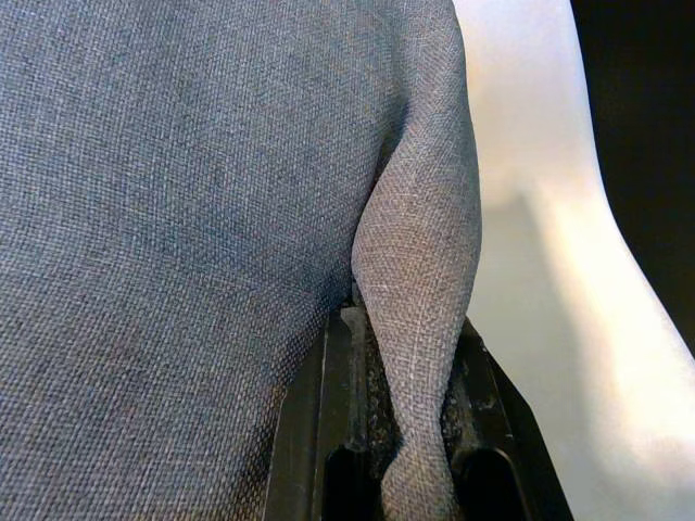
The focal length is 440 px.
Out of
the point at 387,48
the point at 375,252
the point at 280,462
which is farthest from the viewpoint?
the point at 387,48

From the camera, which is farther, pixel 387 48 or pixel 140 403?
pixel 387 48

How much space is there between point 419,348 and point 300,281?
1.33 inches

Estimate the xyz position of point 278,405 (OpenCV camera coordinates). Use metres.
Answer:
(-0.013, 0.028, 0.083)

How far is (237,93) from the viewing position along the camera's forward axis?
0.323ft

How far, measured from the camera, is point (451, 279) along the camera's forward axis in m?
0.080

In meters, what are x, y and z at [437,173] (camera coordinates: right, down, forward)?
(0.019, -0.018, 0.096)

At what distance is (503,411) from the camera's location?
65mm

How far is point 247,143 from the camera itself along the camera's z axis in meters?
0.095

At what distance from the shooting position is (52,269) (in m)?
0.073

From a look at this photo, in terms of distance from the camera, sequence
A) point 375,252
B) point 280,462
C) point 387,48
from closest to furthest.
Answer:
1. point 280,462
2. point 375,252
3. point 387,48

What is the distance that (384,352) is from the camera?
73 millimetres

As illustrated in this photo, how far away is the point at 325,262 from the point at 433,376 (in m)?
0.039

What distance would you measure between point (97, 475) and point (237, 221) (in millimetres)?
49

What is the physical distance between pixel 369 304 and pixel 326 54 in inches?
2.70

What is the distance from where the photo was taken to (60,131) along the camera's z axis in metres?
0.080

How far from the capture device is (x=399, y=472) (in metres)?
0.064

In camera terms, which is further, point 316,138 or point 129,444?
point 316,138

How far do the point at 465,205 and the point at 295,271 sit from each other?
39 mm

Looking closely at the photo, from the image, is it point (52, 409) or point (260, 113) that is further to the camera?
point (260, 113)

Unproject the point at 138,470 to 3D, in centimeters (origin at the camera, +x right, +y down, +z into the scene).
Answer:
(-3.3, 3.4, 6.9)

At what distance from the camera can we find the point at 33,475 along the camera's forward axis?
0.212 ft
